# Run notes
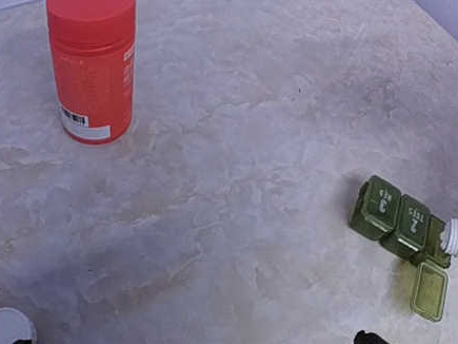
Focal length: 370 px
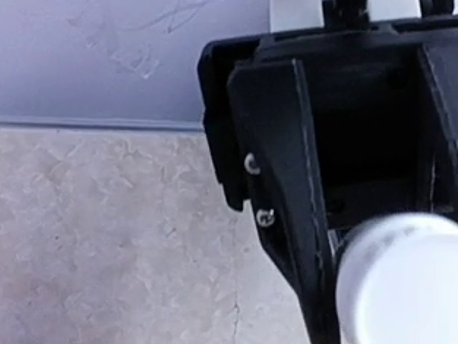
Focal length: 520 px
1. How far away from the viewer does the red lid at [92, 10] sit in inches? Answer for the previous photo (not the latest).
6.9
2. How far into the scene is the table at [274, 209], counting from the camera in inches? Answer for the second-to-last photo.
10.2
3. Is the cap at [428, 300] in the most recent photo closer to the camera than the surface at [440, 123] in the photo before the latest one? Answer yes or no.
yes
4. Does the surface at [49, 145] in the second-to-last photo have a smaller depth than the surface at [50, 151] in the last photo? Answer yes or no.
yes
